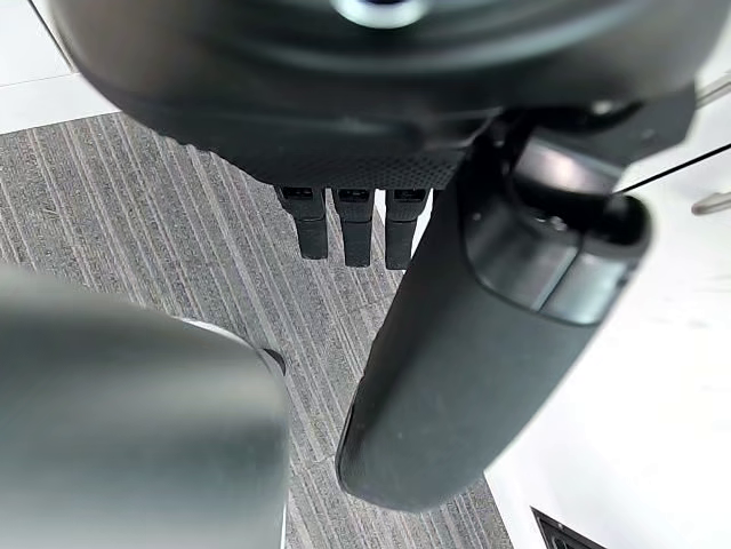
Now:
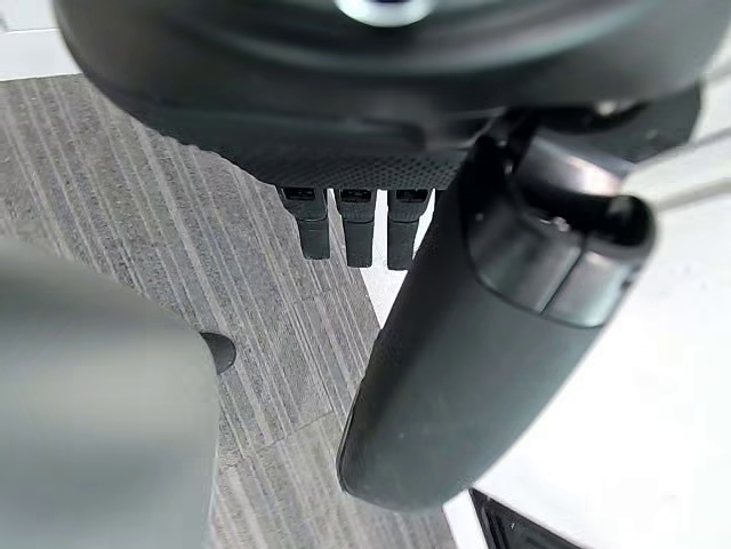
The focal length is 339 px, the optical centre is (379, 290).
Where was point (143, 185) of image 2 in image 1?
[197, 209]
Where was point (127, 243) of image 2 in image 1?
[184, 264]
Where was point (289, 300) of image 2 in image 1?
[335, 313]
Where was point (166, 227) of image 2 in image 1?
[219, 247]
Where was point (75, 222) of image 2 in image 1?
[138, 246]
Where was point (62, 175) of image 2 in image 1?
[125, 203]
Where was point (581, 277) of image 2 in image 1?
on the gripper
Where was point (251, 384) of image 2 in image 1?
[300, 399]
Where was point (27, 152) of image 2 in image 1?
[95, 184]
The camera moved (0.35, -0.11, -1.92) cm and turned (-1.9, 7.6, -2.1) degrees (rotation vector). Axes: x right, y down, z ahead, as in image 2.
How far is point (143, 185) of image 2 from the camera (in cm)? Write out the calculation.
In image 1: (197, 209)
Lens distortion: small
Corrected for the turn = (197, 209) rotated by (1.9, -7.6, 2.1) degrees = (136, 181)
Parallax in x = 136 - 143 = -7 px, too small to triangulate
Depth ≈ 55.3 cm
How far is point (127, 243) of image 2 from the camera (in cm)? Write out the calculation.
In image 1: (184, 264)
Lens distortion: small
Corrected for the turn = (184, 264) rotated by (1.9, -7.6, 2.1) degrees = (119, 241)
Parallax in x = 119 - 127 = -8 px, too small to triangulate
Depth ≈ 53.5 cm
